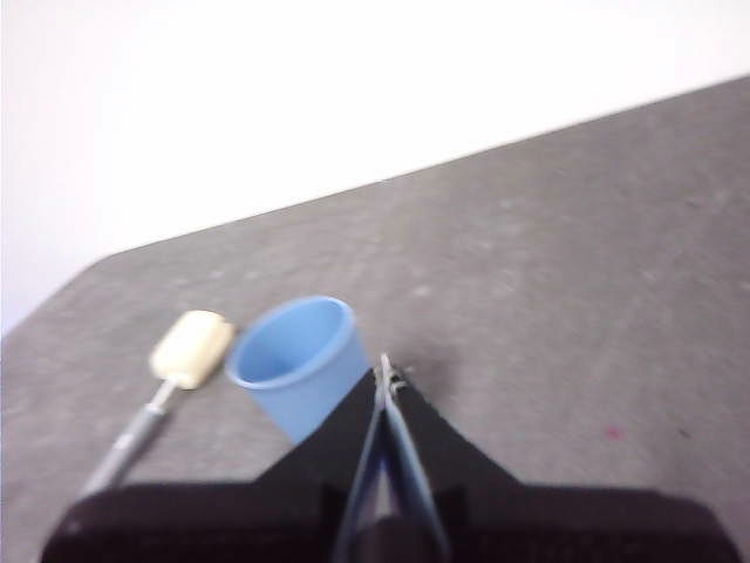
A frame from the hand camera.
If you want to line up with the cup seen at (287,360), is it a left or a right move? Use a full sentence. The side of the gripper that the cup seen at (287,360) is on is the left.
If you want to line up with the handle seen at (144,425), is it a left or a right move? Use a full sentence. The side of the gripper that the handle seen at (144,425) is on is the left.
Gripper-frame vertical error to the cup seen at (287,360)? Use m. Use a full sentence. The up/down move of the end effector in its own frame that lines it up with the cup seen at (287,360) is 0.113m down.
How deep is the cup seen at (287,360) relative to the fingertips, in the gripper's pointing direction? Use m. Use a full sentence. The axial distance from the jaws to the cup seen at (287,360) is 0.206m.
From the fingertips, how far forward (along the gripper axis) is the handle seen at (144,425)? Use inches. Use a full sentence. Along where the gripper points, the separation between its tips and the handle seen at (144,425) is 10.9in.
